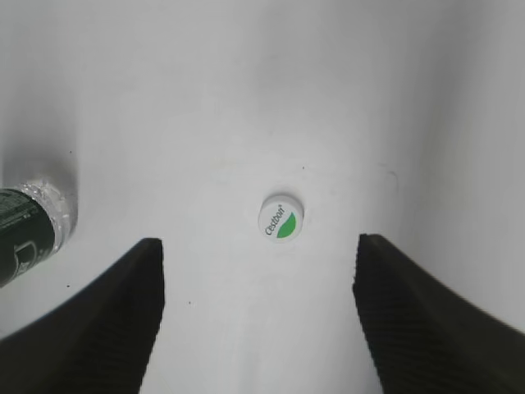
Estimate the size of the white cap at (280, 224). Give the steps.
Physical size ≈ 3.3 cm
Endpoints: (280, 195), (280, 242)
Apparent size = 242 − 195 = 47 px
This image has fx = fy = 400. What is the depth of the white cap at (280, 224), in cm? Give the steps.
Distance from the camera = focal length × physical size ÷ apparent size = 400 × 3.3 ÷ 47 = 28.1 cm
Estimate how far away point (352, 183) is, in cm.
28.0
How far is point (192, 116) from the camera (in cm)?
28.2
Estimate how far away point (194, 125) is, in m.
0.28
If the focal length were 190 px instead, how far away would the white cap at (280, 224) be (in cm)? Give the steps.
Distance from the camera = focal length × physical size ÷ apparent size = 190 × 3.3 ÷ 47 = 13.3 cm
